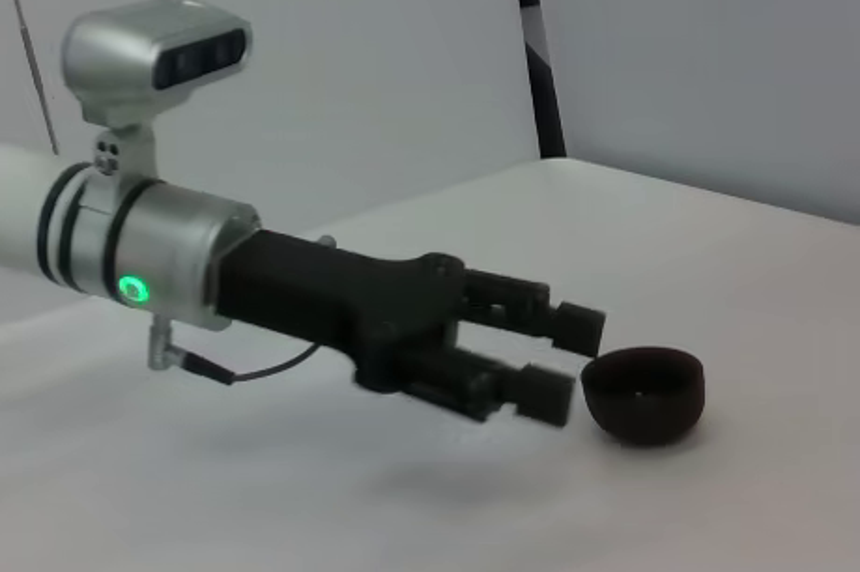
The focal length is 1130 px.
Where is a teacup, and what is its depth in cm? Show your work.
Pixel: (647, 395)
Opposite edges: (586, 397), (703, 397)
Apparent span = 703 - 586 = 117 px
Actual span ≈ 4.8 cm
Distance from the camera = focal length · actual span / apparent span = 1130 · 4.8 / 117 = 46.4 cm
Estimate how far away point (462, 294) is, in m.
0.468
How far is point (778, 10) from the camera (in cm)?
70.7
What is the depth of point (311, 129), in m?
0.889
